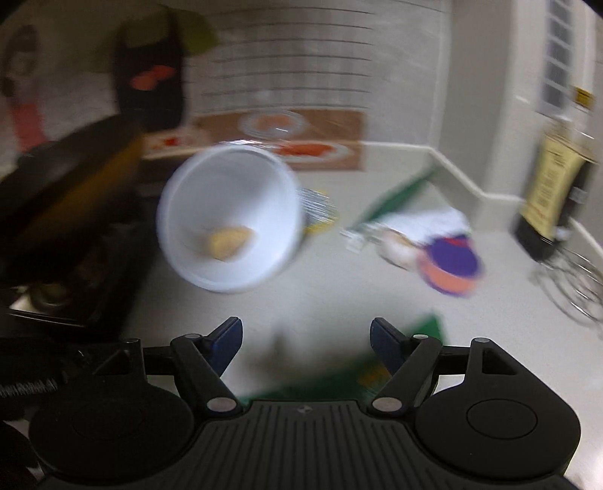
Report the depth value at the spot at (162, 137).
approx. 46.3 cm
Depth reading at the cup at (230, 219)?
approx. 32.6 cm
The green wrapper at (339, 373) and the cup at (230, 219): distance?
approx. 21.2 cm
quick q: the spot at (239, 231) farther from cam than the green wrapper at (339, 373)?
yes
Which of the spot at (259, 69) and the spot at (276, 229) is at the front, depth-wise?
the spot at (276, 229)
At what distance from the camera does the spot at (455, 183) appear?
approx. 42.1 cm
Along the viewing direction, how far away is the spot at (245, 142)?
approx. 48.7 cm
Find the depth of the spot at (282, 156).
approx. 49.8 cm
